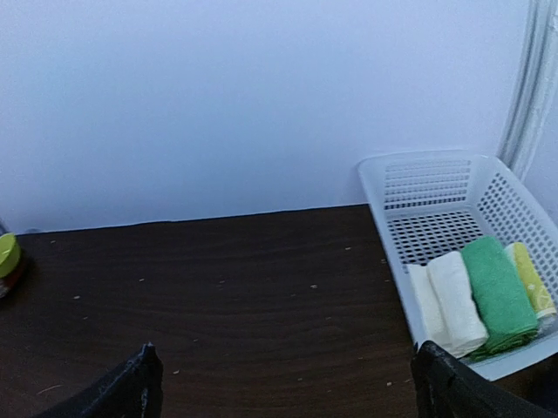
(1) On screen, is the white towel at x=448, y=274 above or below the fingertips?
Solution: above
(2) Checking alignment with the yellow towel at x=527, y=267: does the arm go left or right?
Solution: right
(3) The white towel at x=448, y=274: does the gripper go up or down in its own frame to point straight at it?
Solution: down
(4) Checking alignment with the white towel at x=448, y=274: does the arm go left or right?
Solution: right
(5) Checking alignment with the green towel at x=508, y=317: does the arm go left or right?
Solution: right
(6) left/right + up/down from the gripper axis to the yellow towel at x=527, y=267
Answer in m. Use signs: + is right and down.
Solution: 0.327, 0.107
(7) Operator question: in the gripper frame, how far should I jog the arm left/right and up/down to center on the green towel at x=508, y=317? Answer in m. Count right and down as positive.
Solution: 0.260, 0.134
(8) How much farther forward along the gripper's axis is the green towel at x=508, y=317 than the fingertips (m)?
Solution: 0.123
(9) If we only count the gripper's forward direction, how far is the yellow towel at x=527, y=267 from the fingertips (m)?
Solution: 0.179
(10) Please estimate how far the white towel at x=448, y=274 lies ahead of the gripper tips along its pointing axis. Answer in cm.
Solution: 20.7
